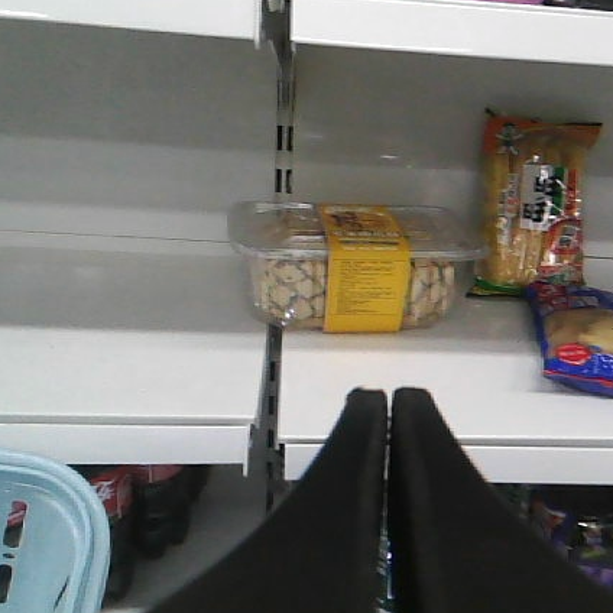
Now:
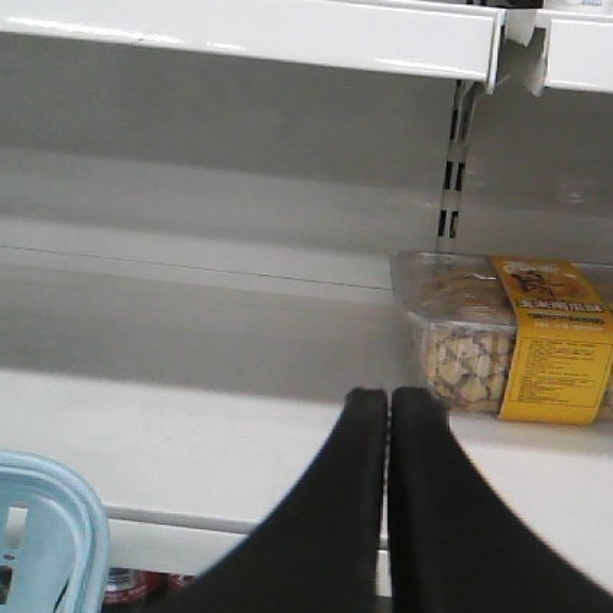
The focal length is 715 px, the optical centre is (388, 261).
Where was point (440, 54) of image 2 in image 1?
[217, 20]
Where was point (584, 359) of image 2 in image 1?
[385, 274]
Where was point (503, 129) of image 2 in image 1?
[322, 96]
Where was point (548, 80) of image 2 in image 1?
[293, 37]
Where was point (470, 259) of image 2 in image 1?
[301, 207]
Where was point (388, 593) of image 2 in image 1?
[219, 453]
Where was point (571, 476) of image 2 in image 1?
[377, 366]
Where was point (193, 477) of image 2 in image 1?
[52, 391]
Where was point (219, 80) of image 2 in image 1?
[59, 58]
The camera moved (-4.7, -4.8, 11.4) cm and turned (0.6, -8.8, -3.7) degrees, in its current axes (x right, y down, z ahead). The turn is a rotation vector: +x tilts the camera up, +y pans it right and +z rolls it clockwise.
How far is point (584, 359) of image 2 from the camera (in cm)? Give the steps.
Match in image 1: (385, 274)
Lens distortion: small
Corrected for the turn = (385, 274) rotated by (-0.6, 8.8, 3.7) degrees = (494, 285)
Shift in x = 494 − 584 = -90 px
Pixels from centre = 494 − 388 = 106 px
Depth = (focal length × move right − pixels from centre × move ahead) ÷ shift = (715 × (-4.7) − 106 × 11.4) ÷ (-90) = (-3360.5 − 1208.4) ÷ (-90) = -4568.9 ÷ (-90) = 50.8 cm
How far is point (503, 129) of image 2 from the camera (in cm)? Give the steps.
Match in image 1: (322, 96)
Lens distortion: small
Corrected for the turn = (322, 96) rotated by (-0.6, 8.8, 3.7) degrees = (443, 104)
Shift in x = 443 − 503 = -60 px
Pixels from centre = 443 − 388 = 55 px
Depth = (focal length × move right − pixels from centre × move ahead) ÷ shift = (715 × (-4.7) − 55 × 11.4) ÷ (-60) = (-3360.5 − 627) ÷ (-60) = -3987.5 ÷ (-60) = 66.5 cm
